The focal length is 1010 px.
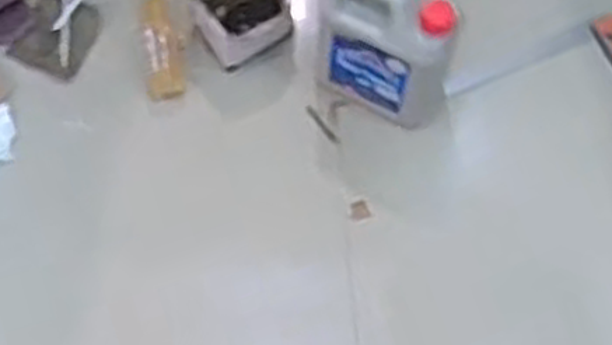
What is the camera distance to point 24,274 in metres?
1.434

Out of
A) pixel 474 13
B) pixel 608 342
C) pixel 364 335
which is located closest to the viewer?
pixel 364 335

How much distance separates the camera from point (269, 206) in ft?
4.863

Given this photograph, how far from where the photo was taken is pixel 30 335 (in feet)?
4.613

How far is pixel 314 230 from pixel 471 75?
0.437 meters

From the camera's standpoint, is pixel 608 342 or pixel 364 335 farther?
pixel 608 342

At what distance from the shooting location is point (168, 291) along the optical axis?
4.763 feet

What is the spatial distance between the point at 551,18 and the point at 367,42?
1.360 feet

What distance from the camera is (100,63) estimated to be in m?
1.531

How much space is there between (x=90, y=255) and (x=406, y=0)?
572 mm

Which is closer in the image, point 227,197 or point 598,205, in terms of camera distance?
point 227,197

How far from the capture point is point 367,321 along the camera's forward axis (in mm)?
1431

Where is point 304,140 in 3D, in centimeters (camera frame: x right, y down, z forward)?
(-0.3, -4.6, 150.2)

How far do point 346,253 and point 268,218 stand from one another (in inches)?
4.98

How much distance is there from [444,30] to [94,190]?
0.556 m

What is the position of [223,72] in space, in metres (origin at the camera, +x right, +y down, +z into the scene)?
(-0.126, -0.151, 1.540)

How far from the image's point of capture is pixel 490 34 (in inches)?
65.88

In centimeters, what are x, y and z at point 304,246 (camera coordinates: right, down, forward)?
(-0.2, 10.7, 146.7)

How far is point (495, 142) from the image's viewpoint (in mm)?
1780

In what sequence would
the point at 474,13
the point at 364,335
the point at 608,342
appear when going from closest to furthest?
the point at 364,335 < the point at 474,13 < the point at 608,342

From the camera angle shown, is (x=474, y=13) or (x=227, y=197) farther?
(x=474, y=13)

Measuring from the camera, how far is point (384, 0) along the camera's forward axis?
4.400 ft

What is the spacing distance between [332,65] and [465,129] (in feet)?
1.314
